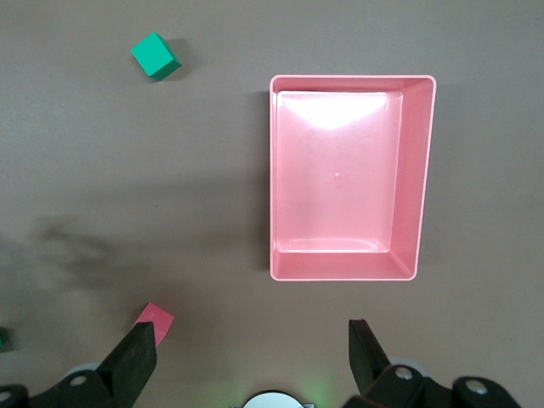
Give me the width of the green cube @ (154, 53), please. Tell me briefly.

Around 52 mm across.

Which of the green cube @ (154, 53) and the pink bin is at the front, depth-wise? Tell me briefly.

The green cube, it seems.

